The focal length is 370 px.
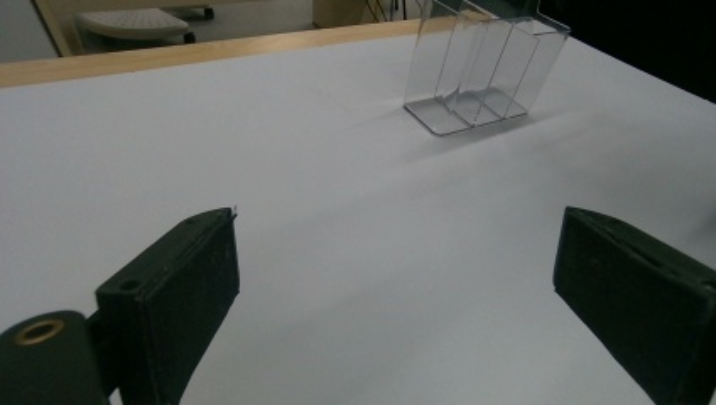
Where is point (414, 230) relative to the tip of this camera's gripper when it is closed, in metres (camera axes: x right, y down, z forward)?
(0.028, 0.011, 0.133)

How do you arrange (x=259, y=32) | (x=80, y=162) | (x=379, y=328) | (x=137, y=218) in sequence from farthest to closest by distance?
(x=259, y=32) → (x=80, y=162) → (x=137, y=218) → (x=379, y=328)

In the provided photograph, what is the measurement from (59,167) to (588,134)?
1.480 ft

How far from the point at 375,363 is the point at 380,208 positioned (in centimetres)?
10.8

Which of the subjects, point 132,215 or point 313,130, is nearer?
point 132,215

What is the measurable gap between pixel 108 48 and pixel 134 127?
167.5cm

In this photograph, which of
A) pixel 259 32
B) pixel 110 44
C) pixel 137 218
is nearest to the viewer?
pixel 137 218

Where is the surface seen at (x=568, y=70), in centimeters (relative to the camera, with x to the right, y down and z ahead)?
(27.3, -17.3, 47.3)

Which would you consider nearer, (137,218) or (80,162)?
(137,218)

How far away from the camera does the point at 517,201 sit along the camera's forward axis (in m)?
0.279

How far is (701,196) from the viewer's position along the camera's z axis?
30.8cm

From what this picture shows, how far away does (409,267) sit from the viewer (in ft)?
0.737

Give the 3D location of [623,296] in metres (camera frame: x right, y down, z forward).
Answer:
(0.054, 0.019, 0.074)

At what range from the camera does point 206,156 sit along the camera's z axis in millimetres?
277

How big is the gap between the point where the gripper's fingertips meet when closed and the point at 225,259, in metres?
0.050

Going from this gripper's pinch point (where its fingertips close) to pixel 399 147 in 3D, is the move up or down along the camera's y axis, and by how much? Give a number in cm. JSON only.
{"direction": "up", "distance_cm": 5.4}

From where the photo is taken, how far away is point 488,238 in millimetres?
248

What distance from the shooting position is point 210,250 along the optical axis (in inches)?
3.05

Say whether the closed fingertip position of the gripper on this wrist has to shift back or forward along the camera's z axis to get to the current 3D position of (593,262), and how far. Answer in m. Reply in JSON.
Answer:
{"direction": "back", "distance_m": 0.032}

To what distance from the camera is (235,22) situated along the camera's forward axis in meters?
1.916

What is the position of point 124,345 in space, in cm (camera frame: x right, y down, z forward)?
(-3.8, 2.3, 6.0)

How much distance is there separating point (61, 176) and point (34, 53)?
121.0 centimetres

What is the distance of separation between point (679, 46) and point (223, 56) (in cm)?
101.9

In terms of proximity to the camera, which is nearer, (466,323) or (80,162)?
(466,323)

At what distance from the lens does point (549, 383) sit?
0.183 m

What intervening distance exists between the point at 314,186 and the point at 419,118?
0.434 feet

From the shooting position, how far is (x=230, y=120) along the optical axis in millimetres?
313
